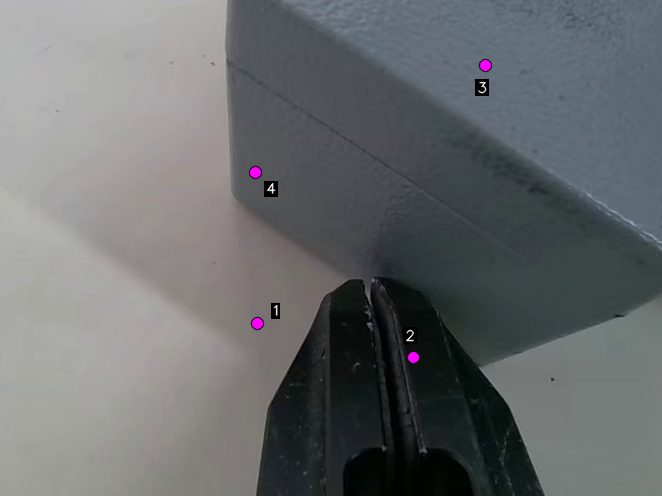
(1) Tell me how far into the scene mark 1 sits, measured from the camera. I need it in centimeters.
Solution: 10.4 cm
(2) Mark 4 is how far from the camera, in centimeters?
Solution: 9.0 cm
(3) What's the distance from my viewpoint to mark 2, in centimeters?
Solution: 6.9 cm
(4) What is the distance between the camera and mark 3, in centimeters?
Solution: 6.3 cm
